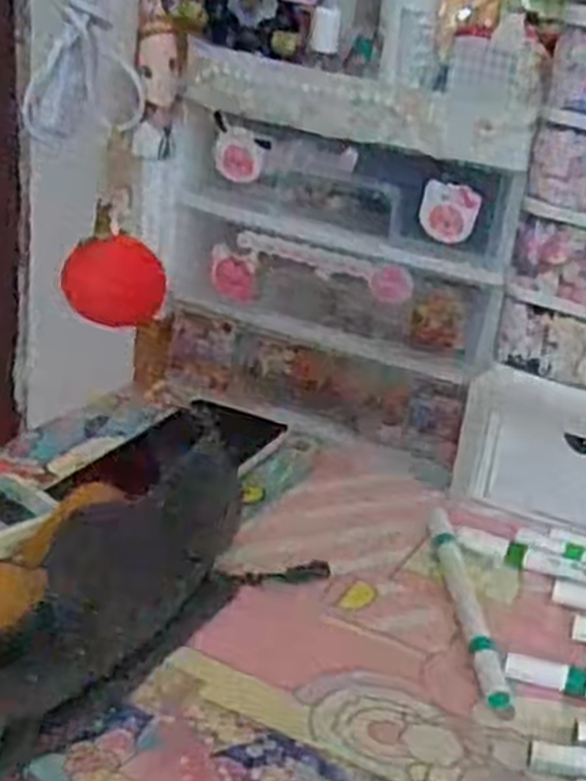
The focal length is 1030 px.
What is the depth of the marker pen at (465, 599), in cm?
52.9
